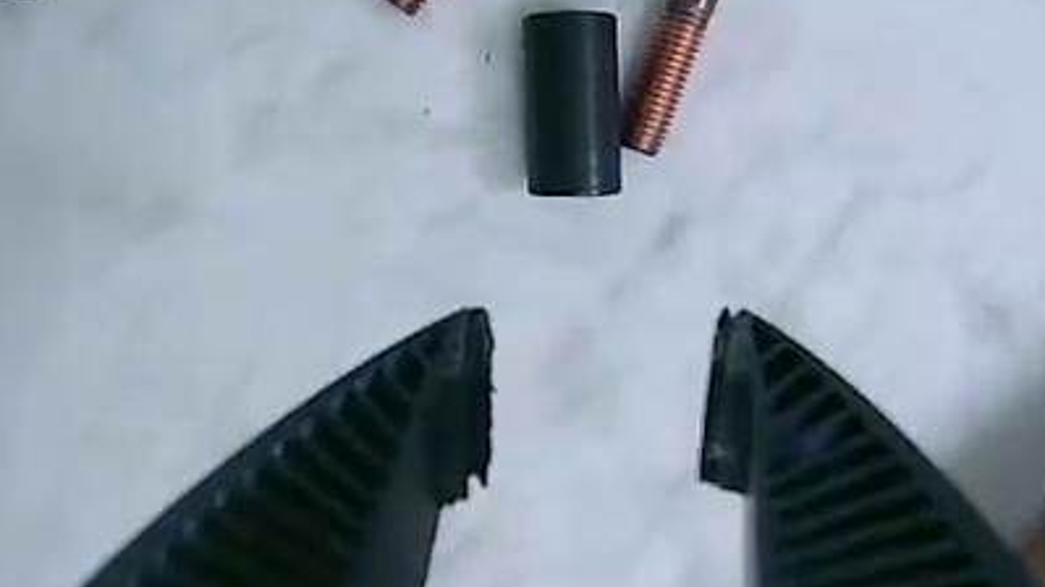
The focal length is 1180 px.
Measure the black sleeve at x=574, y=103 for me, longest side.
around 3.4 centimeters

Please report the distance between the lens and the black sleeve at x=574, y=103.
around 22.0 centimeters

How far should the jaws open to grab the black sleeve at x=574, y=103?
around 1.9 centimeters

